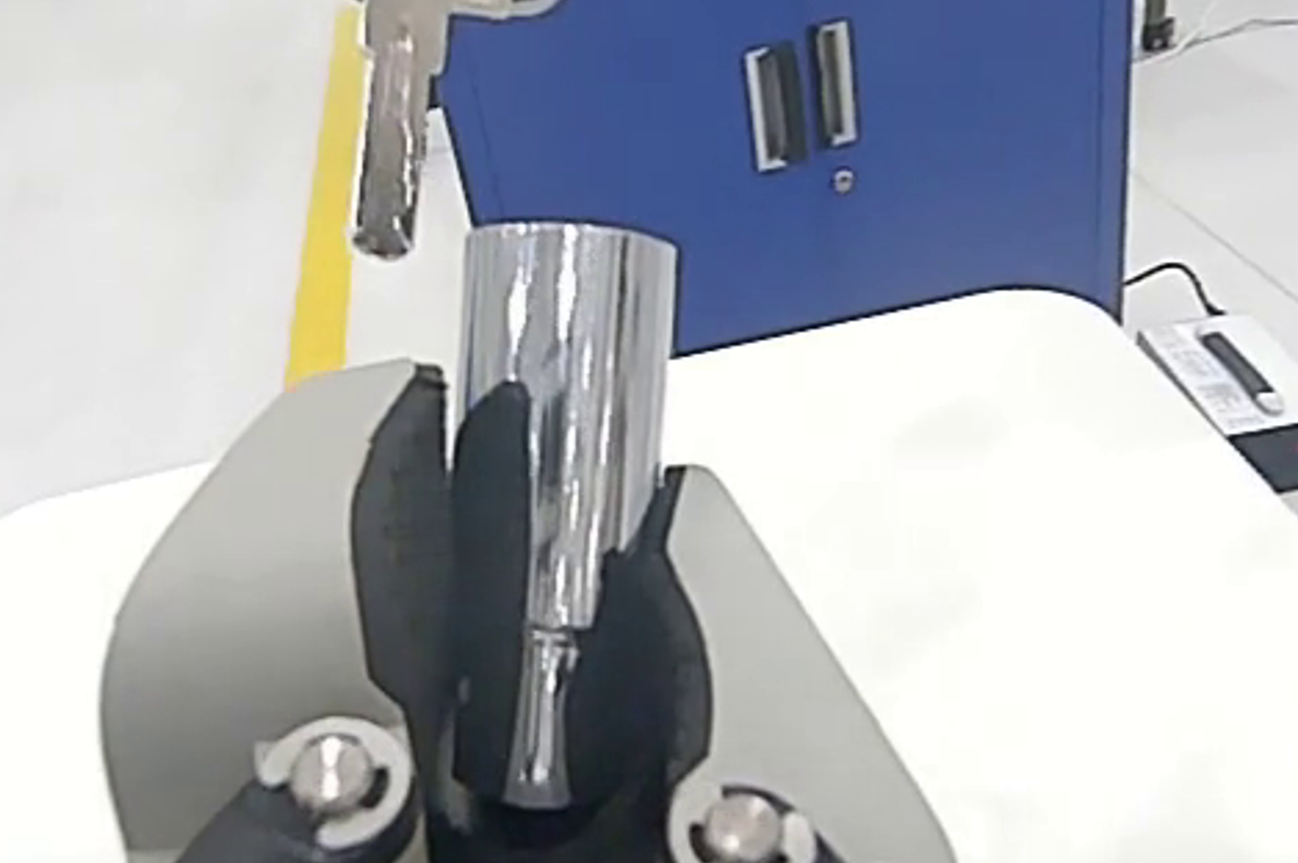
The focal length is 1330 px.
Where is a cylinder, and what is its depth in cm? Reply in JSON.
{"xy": [574, 313], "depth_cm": 11.7}
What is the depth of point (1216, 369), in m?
1.52
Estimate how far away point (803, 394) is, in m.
0.65
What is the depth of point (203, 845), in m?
0.08
